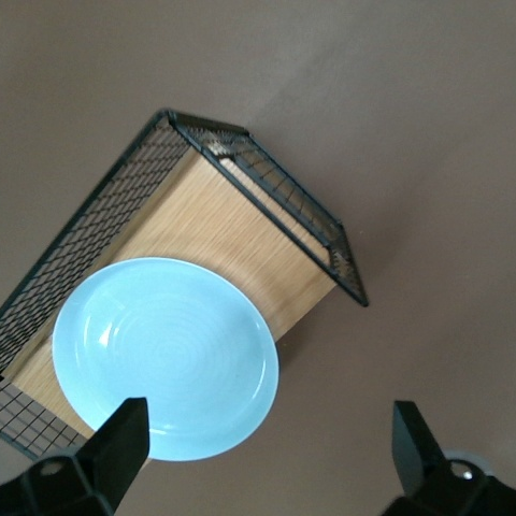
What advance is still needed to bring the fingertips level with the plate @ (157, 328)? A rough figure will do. 7 inches
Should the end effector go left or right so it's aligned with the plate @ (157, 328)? Left
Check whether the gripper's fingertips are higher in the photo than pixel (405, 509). Yes
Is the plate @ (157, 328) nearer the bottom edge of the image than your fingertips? No
